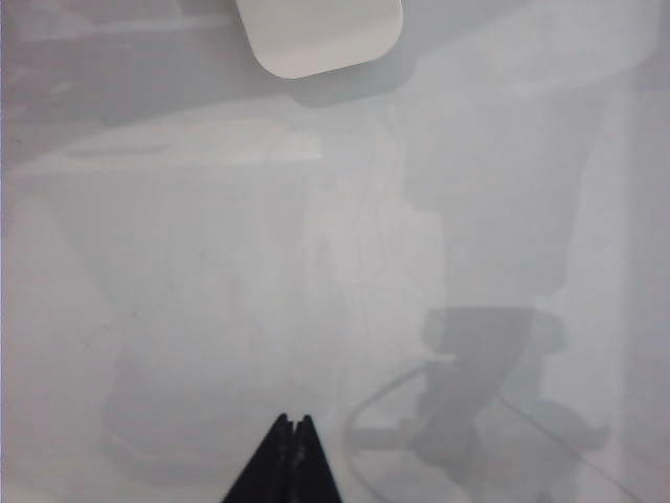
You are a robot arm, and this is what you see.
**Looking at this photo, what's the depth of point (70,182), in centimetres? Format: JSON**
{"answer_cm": 22.7}

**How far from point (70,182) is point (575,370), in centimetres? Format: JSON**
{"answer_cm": 26.1}

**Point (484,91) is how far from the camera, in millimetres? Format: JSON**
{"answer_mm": 217}

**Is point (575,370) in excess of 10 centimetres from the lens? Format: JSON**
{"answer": true}

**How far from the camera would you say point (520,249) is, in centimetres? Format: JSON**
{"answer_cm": 23.0}

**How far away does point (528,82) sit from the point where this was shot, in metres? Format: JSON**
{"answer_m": 0.215}

